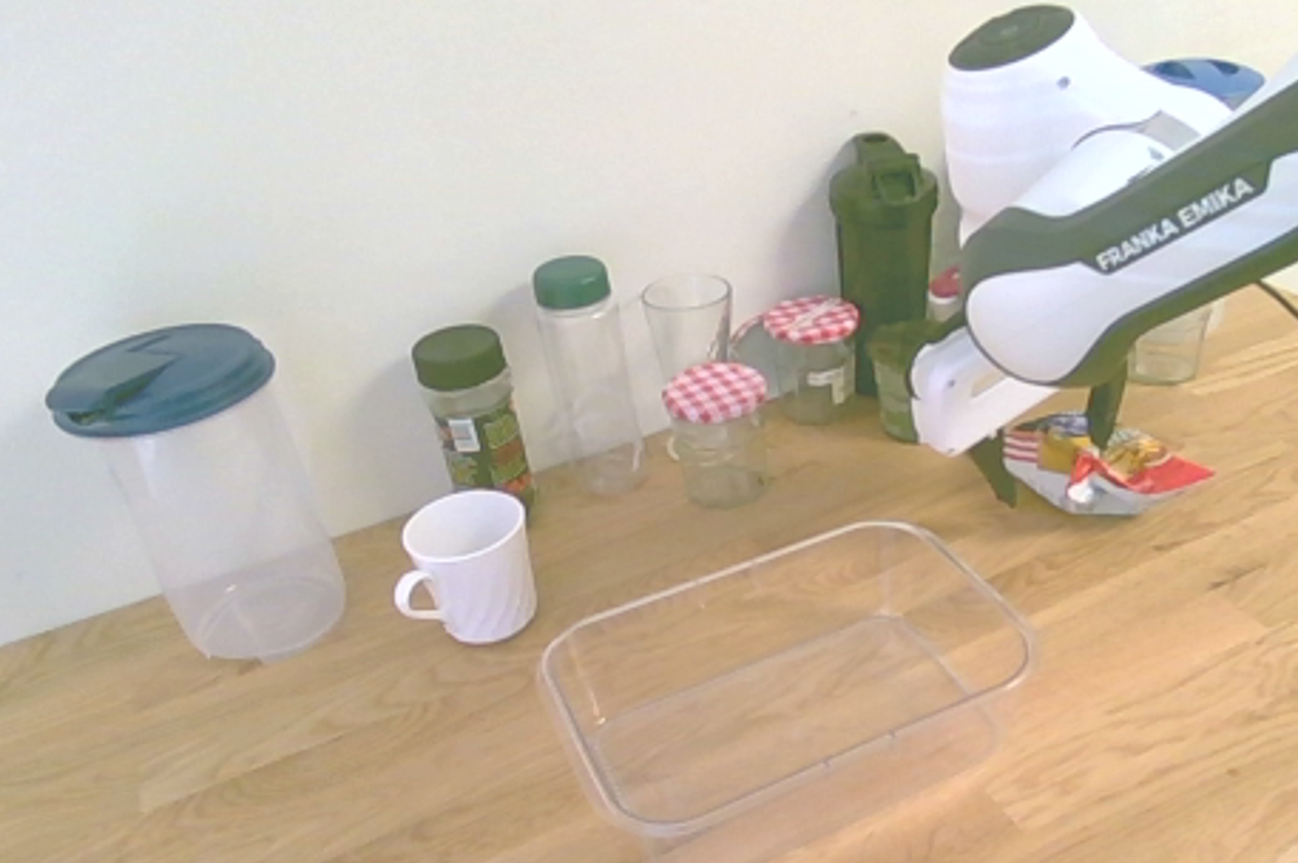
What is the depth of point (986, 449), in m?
0.772
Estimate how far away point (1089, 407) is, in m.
0.832
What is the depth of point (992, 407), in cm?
73.6
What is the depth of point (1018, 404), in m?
0.747
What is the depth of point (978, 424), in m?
0.739
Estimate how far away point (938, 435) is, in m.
0.728
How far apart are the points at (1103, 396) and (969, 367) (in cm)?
15.0
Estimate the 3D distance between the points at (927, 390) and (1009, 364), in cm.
15.0
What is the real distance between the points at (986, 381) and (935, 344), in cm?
5.1
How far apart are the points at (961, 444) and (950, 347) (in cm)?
7.1
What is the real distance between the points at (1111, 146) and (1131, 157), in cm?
1.5
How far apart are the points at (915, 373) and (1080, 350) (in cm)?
18.1
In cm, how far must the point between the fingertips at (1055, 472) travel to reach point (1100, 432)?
4.4
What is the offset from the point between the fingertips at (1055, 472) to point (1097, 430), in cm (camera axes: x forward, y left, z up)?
-0.8, -3.0, 3.1
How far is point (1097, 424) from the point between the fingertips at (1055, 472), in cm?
4.7
